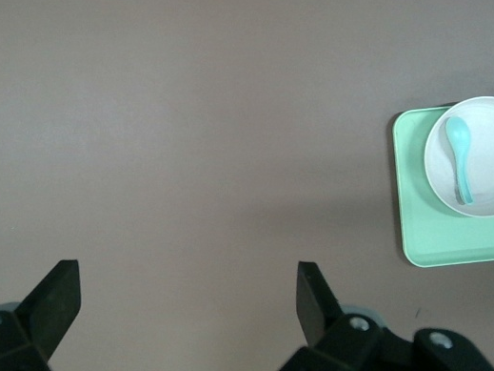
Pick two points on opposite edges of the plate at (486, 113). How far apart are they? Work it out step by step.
True size ≈ 19.3 cm
Opposite edges: (468, 99), (468, 216)
Apparent size = 216 − 99 = 117 px
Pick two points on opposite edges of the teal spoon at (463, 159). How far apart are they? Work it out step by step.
True size ≈ 14.7 cm
Opposite edges: (455, 117), (472, 203)
Apparent size = √((472 − 455)² + (203 − 117)²) = 88 px
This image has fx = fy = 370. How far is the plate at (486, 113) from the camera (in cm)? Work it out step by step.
Distance from the camera = focal length × true size ÷ apparent size = 370 × 19.3 ÷ 117 = 61.0 cm
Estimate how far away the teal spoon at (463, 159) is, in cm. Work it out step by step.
Distance from the camera = focal length × true size ÷ apparent size = 370 × 14.7 ÷ 88 = 61.8 cm
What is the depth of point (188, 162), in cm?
61.7
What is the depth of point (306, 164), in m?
0.619
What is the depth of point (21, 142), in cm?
61.5
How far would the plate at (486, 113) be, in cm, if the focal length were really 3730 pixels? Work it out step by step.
Distance from the camera = focal length × true size ÷ apparent size = 3730 × 19.3 ÷ 117 = 615.3 cm
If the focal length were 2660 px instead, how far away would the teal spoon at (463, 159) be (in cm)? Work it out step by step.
Distance from the camera = focal length × true size ÷ apparent size = 2660 × 14.7 ÷ 88 = 444.3 cm
